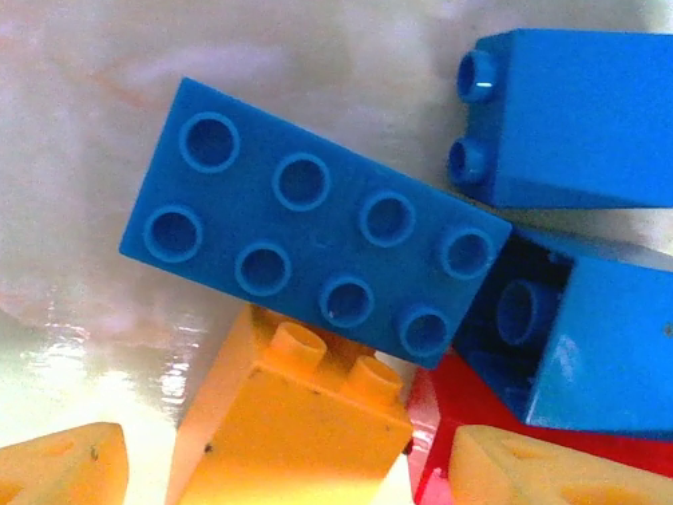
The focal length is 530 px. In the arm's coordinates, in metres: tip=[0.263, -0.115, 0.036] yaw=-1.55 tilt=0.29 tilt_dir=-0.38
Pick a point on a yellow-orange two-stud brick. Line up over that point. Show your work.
Yellow-orange two-stud brick: at (262, 461)
Where the gripper would land: (288, 417)
Gap right in the picture ≈ -0.005 m
Gap up in the picture ≈ -0.005 m
Picture right, in the arm's axes = (cos(yaw), sin(yaw)) = (cos(-1.55), sin(-1.55)) = (0.021, -1.000)
Picture up, in the arm's axes = (-sin(yaw), cos(yaw)) = (1.000, 0.021)
Move = gap right × picture right + gap up × picture up = -0.005 × (0.021, -1.000) + (-0.005) × (1.000, 0.021) = (-0.005, 0.005) m
Target = tip + move = (0.263, -0.115) + (-0.005, 0.005) = (0.258, -0.110) m
Distance to move = √((-0.005)² + 0.005²) = 0.007 m
Lined up before the move (within 0.02 m)? 0.007 < 0.02, so yes
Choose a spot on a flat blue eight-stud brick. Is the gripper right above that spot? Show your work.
Flat blue eight-stud brick: at (309, 240)
Where the gripper would land: (288, 417)
Gap right in the picture ≈ 0.004 m
Gap up in the picture ≈ 0.032 m
Picture right, in the arm's axes = (cos(yaw), sin(yaw)) = (cos(-1.55), sin(-1.55)) = (0.021, -1.000)
Picture up, in the arm's axes = (-sin(yaw), cos(yaw)) = (1.000, 0.021)
Move = gap right × picture right + gap up × picture up = 0.004 × (0.021, -1.000) + 0.032 × (1.000, 0.021) = (0.032, -0.003) m
Target = tip + move = (0.263, -0.115) + (0.032, -0.003) = (0.295, -0.118) m
Distance to move = √(0.032² + (-0.003)²) = 0.032 m
Lined up (within 0.02 m)? 0.032 ≥ 0.02, so no
